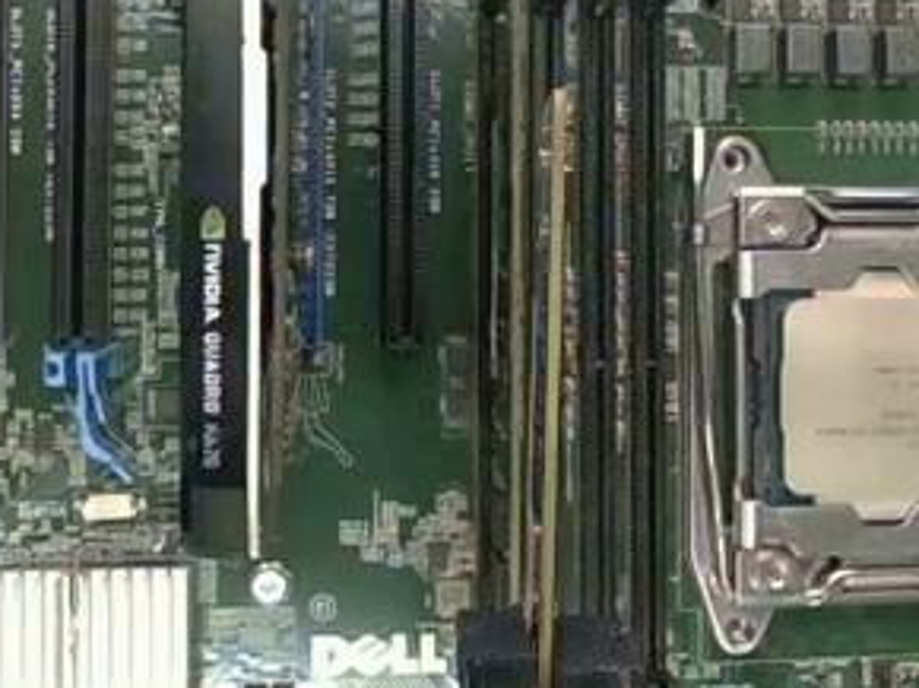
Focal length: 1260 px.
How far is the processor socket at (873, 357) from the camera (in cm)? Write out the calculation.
Real size ≈ 8.2 cm
Edge pixels: (870, 191), (879, 599)
Apparent size = sqrt((879 - 870)^2 + (599 - 191)^2) = 408 px
Distance from the camera = focal length * real size / apparent size = 1260 * 8.2 / 408 = 25.3 cm
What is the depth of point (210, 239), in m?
0.18
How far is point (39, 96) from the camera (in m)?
0.24
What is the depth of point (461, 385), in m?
0.25
